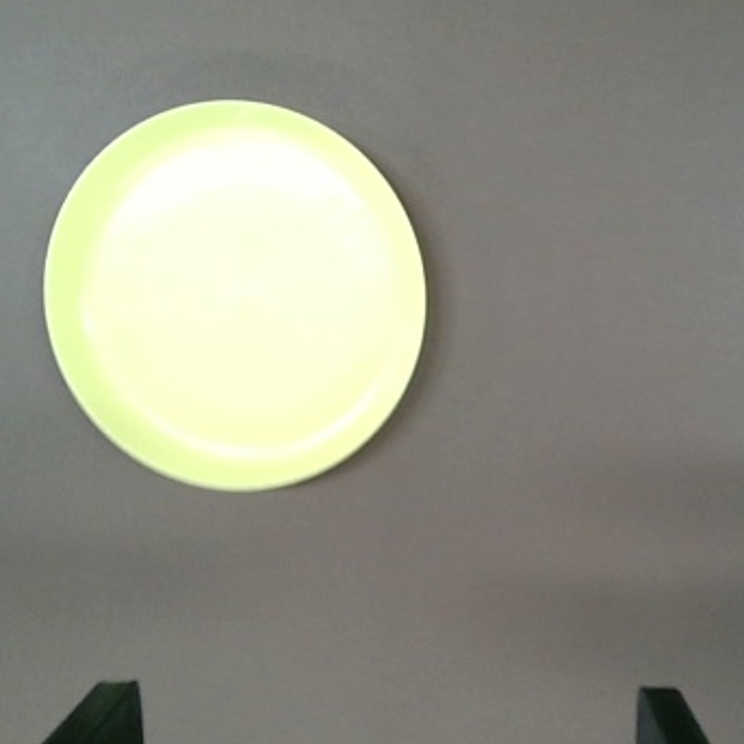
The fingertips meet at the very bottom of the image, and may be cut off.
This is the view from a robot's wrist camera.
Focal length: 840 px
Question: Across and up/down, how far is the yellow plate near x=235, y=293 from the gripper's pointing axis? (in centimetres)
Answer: Left by 9.4 centimetres / up by 8.4 centimetres

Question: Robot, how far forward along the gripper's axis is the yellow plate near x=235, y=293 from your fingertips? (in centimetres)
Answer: Approximately 26.0 centimetres

